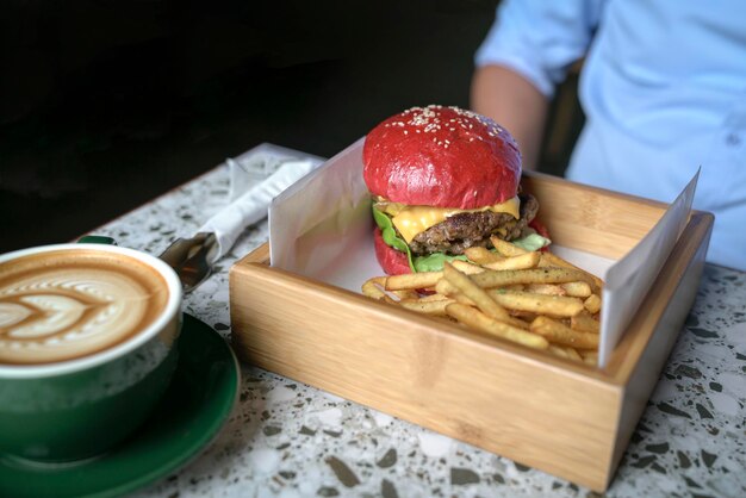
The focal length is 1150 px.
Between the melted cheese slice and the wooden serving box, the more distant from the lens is the melted cheese slice.
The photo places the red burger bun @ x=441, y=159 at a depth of 75 centimetres.
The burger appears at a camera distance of 75 centimetres.
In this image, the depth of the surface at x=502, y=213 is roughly 77 centimetres.
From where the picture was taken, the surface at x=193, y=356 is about 66 centimetres away.
